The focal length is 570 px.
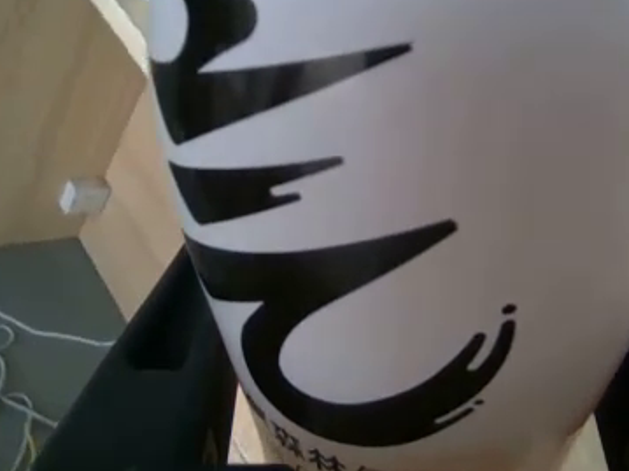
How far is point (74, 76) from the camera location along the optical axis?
1.124m

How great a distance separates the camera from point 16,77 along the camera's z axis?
106.5 centimetres

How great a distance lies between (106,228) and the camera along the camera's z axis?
130.7 centimetres

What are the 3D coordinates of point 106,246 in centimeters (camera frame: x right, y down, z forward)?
(-45.7, 2.2, 131.2)

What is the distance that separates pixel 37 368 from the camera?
3.866 ft

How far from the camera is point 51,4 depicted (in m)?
0.997

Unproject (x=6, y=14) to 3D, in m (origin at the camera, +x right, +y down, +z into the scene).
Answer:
(-0.505, -0.365, 0.972)

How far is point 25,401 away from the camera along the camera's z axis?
1.125m

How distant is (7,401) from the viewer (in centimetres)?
111.2

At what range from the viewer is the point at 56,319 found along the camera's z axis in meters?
1.267

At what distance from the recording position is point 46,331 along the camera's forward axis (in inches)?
48.69
